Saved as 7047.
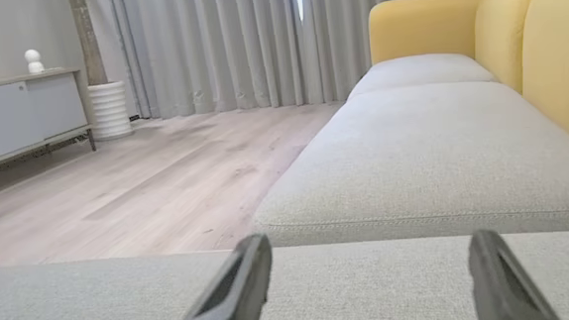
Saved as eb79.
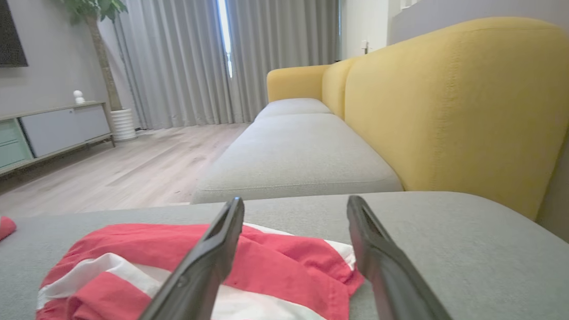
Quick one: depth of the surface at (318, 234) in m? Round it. 0.3 m.
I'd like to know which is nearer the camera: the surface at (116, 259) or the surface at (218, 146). The surface at (116, 259).
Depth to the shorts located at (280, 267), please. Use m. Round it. 0.2 m.
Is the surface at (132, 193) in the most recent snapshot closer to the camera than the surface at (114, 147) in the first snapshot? Yep.
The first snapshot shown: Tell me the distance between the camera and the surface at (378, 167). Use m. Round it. 0.8 m.
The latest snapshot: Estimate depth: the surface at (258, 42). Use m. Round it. 3.5 m.
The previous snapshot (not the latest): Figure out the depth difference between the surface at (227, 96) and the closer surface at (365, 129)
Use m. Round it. 3.1 m.
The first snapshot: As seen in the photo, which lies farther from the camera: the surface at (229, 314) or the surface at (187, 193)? The surface at (187, 193).
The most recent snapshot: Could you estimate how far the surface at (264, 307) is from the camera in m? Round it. 0.2 m.
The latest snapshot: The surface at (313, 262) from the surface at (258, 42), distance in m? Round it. 3.7 m.
